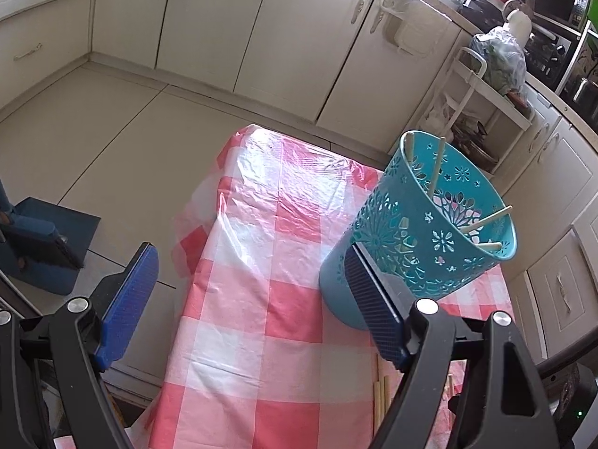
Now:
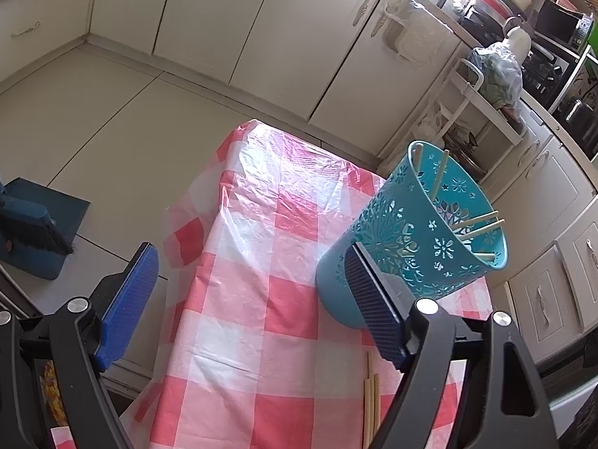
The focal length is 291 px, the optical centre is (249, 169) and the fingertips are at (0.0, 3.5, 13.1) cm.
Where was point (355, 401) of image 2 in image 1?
[364, 405]
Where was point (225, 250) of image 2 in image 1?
[223, 256]
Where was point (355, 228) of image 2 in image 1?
[354, 226]
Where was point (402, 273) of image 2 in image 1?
[402, 270]
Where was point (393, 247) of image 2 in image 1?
[391, 243]
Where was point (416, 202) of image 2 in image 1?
[410, 194]
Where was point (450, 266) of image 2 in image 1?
[452, 259]
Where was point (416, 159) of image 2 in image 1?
[408, 149]
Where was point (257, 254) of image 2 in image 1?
[256, 258]
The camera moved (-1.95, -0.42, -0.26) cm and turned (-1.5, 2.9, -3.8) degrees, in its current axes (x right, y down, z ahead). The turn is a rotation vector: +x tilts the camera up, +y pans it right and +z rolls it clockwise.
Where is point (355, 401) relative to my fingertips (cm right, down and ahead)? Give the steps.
Same point in image 1: (364, 405)
Lens distortion: too large to triangulate
Depth by eye ≈ 18.8 cm
Right of the camera ≈ 9.6 cm
Down from the camera ≈ 21.1 cm
Offset = (right, down, depth) − fingertips = (9.6, 21.1, 18.8) − (0.0, 3.5, 13.1) = (9.6, 17.6, 5.7) cm
Would closing now pinch that exact spot? no
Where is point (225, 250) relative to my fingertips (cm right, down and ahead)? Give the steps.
Same point in image 1: (223, 256)
Lens distortion: small
Without the rotation = (223, 256) rotated by (1.5, -2.9, 3.8) degrees = (203, 246)
Shift in x = 203 − 225 = -22 px
Pixels from centre = 203 − 249 = -46 px
Depth = (focal length × move right − pixels from centre × move ahead) ÷ shift = (291 × (-1.95) − (-46) × (-0.26)) ÷ (-22) = (-567.45 − 11.96) ÷ (-22) = -579.41 ÷ (-22) = 26.3 cm
Right of the camera ≈ -2.3 cm
Down from the camera ≈ 7.6 cm
Offset = (right, down, depth) − fingertips = (-2.3, 7.6, 26.3) − (0.0, 3.5, 13.1) = (-2.3, 4.1, 13.2) cm
Would closing now pinch that exact spot? no
